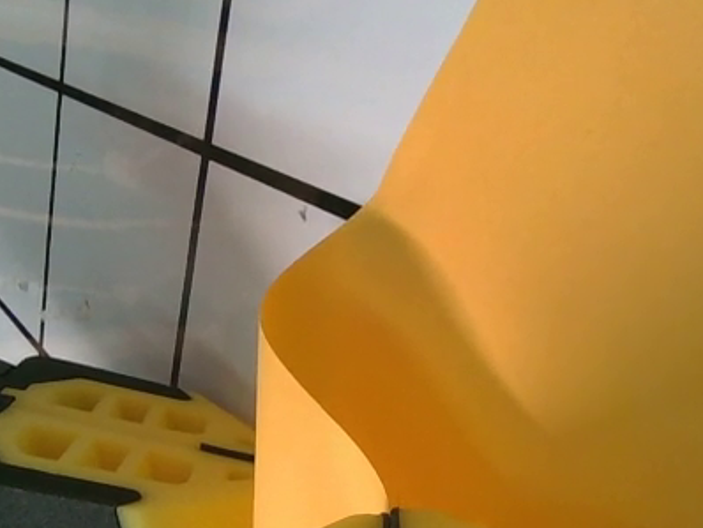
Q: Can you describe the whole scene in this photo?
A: A large, curving yellow-orange sheet fills much of the right side of the view. Behind it is a pale, shiny surface crossed by dark lines, like tiles. A yellow and black gripper finger with rows of hollows shows at the lower left, and another yellow part peeks in at the bottom edge.
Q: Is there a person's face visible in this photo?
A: No, there is no face in view.
Q: Which one's further back, the point at (472, 184) or the paper at (661, 292)?
A: the point at (472, 184)
Q: Depth of the point at (610, 124) from the viewer?
A: 0.098 m
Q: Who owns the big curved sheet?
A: The photo can't tell me who owns it.
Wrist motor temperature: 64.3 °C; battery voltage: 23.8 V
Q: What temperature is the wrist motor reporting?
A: The wrist motor is reporting 64.3 °C.
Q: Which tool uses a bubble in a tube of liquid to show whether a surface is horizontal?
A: A spirit level does that.
Q: The point at (454, 493) and the point at (108, 364): which of them is farther from the lens?
A: the point at (108, 364)
